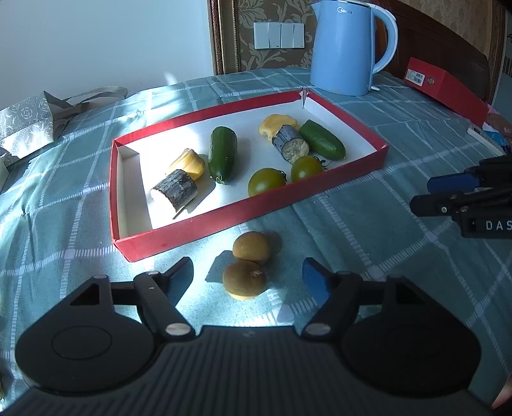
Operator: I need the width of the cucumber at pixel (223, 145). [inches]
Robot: About 1.1 inches across.
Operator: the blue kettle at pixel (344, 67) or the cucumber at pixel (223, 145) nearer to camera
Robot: Looks like the cucumber.
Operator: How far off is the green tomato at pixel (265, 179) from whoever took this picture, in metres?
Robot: Approximately 0.214 metres.
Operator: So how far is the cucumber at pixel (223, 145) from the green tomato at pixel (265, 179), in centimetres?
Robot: I'd say 7.2 centimetres.
